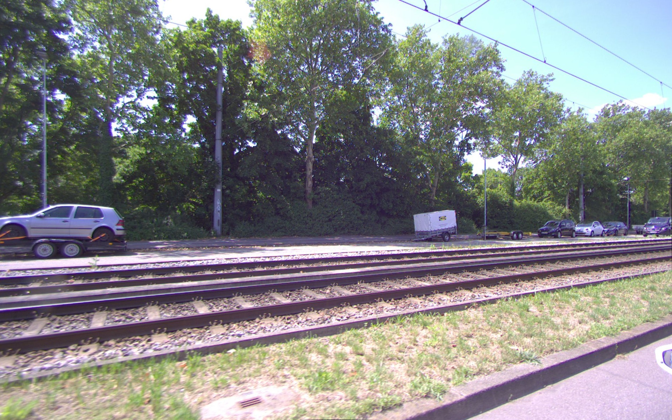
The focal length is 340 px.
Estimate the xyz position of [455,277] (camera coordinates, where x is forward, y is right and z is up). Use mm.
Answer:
(8170, 2780, -1482)

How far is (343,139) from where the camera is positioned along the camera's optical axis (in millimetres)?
28513

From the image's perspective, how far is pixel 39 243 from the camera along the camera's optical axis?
1178cm

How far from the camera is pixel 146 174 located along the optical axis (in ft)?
70.1

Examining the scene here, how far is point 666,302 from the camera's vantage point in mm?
5403

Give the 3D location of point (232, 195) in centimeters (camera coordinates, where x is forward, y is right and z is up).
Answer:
(2238, -691, 108)

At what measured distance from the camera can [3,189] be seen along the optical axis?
18.8 meters

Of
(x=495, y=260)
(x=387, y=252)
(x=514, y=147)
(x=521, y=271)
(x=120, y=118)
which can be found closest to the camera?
(x=521, y=271)

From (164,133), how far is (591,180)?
1900 inches

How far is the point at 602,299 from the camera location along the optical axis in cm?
575

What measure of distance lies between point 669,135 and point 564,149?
71.2 ft

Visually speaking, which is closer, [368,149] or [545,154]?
[368,149]

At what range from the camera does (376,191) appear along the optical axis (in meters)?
28.6

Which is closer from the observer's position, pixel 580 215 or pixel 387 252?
pixel 387 252

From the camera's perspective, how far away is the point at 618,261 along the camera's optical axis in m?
10.7

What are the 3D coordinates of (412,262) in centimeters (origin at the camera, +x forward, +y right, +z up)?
(921, 198, -128)

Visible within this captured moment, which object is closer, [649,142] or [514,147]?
[514,147]

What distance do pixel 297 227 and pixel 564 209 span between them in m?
37.0

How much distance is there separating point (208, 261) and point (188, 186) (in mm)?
14841

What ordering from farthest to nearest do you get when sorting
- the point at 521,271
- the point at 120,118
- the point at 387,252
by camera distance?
1. the point at 120,118
2. the point at 387,252
3. the point at 521,271

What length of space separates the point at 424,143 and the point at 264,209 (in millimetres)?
13370

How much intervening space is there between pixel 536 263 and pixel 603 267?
5.51ft

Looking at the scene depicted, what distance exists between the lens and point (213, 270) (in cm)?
760
